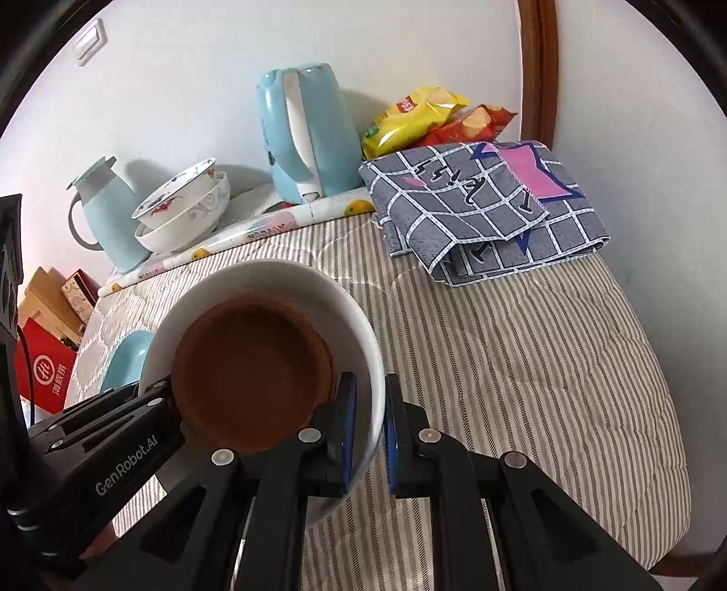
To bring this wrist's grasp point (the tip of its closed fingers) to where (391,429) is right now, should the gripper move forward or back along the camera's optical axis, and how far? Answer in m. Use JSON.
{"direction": "back", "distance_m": 0.046}

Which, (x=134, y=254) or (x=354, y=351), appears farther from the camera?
(x=134, y=254)

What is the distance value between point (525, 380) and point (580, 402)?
0.059 meters

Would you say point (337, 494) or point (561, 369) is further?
point (561, 369)

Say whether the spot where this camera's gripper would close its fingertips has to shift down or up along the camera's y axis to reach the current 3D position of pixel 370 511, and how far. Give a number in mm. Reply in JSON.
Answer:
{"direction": "down", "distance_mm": 108}

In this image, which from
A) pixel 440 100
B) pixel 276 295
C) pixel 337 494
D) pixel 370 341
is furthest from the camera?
pixel 440 100

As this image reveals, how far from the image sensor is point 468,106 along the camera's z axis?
40.0cm

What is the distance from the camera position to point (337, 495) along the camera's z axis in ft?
0.209

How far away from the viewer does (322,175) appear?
1.123 ft

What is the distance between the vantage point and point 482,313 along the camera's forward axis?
242 millimetres

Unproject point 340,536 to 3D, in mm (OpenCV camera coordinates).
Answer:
(-21, 165, 153)

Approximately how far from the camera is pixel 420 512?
15.7 centimetres

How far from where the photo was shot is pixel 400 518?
157mm

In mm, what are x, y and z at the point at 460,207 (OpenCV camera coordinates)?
(96, -107, 270)

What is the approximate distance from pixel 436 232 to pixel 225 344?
18.7cm

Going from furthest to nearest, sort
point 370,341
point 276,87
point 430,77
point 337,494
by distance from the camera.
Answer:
point 430,77
point 276,87
point 370,341
point 337,494

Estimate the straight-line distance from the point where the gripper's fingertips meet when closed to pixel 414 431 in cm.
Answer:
5.0

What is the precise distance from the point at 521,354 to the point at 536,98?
498 mm

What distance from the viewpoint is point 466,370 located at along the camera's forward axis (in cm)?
21.5

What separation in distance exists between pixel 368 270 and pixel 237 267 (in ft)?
0.608

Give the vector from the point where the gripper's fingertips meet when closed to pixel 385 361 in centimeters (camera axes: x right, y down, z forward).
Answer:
(1.3, 0.7, 10.5)

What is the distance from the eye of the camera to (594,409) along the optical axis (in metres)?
0.169

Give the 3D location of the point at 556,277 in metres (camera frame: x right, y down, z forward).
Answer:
(0.202, -0.034, 0.251)

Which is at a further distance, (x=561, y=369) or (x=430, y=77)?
(x=430, y=77)

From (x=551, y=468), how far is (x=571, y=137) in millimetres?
528

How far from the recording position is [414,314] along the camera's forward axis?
0.837ft

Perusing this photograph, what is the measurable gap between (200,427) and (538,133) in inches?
26.04
